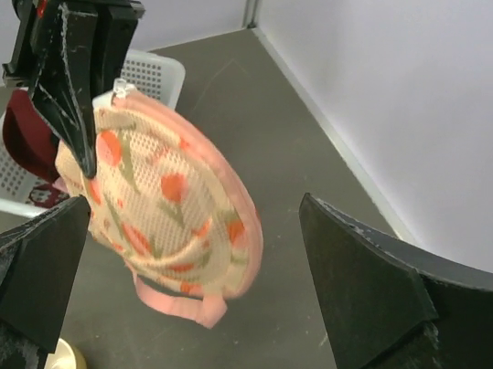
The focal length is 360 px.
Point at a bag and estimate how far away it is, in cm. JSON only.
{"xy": [173, 208], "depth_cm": 24.1}
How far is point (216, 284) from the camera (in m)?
0.268
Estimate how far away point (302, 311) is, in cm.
54.2
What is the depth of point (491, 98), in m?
0.449
